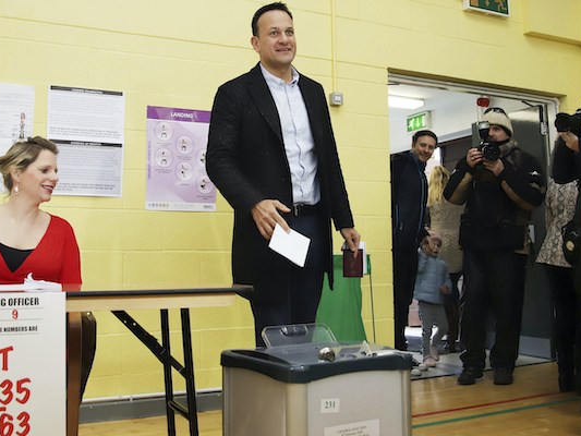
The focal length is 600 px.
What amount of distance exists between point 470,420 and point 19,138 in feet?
7.40

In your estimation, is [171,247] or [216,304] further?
[171,247]

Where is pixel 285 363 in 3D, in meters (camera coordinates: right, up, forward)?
(-0.01, -0.32, 1.32)

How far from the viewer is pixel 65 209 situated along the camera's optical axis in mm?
2694

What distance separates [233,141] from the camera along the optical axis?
180cm

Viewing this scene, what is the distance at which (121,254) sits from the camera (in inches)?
109

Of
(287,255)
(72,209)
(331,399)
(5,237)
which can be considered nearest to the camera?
(331,399)

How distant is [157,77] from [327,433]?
2.05m

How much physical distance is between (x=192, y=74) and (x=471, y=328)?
1988mm

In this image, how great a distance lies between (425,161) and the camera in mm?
3911

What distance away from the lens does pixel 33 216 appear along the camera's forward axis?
215 centimetres

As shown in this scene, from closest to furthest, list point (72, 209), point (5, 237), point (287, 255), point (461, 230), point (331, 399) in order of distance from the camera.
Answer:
point (331, 399), point (287, 255), point (5, 237), point (72, 209), point (461, 230)

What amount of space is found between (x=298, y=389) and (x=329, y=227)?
2.12 feet

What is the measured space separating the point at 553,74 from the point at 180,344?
2.92m

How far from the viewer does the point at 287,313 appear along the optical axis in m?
1.74

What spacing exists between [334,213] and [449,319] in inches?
103

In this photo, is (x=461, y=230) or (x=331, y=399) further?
(x=461, y=230)

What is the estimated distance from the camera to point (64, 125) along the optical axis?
270 centimetres

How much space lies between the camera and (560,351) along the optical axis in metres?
3.01

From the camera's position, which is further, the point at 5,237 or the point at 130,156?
the point at 130,156

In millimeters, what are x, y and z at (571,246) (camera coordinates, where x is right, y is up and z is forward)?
(1131, -116, 2342)

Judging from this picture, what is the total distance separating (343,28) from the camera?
3.24 metres

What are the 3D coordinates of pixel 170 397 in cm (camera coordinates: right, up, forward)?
(-36, -54, 184)
